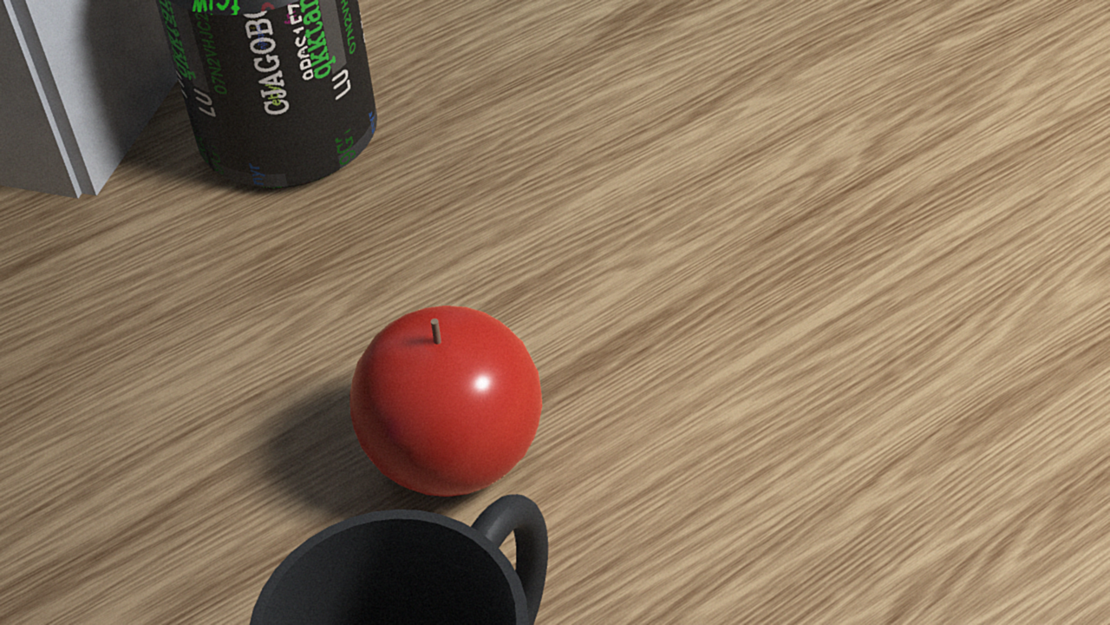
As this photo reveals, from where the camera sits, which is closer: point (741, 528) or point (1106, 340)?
point (741, 528)

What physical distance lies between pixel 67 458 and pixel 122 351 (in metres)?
0.05

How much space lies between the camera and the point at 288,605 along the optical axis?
39.6 cm

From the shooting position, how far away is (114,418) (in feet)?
1.86

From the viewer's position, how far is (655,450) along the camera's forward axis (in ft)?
1.80

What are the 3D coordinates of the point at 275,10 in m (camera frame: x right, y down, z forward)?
(-0.109, -0.118, 0.581)

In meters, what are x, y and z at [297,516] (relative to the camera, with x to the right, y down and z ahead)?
(-0.092, 0.073, 0.534)

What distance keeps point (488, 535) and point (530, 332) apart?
18.6 centimetres

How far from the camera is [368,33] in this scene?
0.73 meters

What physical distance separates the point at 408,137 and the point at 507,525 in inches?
11.66

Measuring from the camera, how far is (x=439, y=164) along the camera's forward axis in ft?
2.16

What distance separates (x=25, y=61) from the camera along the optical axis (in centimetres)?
59.9

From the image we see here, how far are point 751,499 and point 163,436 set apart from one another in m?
0.22

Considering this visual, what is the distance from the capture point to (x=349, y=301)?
60.5 centimetres

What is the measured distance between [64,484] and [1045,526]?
35.2cm

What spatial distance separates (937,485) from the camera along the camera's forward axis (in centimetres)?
53.1

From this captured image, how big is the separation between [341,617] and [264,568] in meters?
0.10

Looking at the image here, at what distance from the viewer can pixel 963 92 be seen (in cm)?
67.8

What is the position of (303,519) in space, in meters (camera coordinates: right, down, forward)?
(-0.090, 0.074, 0.533)

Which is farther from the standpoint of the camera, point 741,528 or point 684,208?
point 684,208

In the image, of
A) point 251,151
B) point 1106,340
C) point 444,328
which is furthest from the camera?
point 251,151

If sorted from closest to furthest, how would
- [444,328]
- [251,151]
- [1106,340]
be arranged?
[444,328]
[1106,340]
[251,151]

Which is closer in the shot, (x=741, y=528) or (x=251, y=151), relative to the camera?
(x=741, y=528)
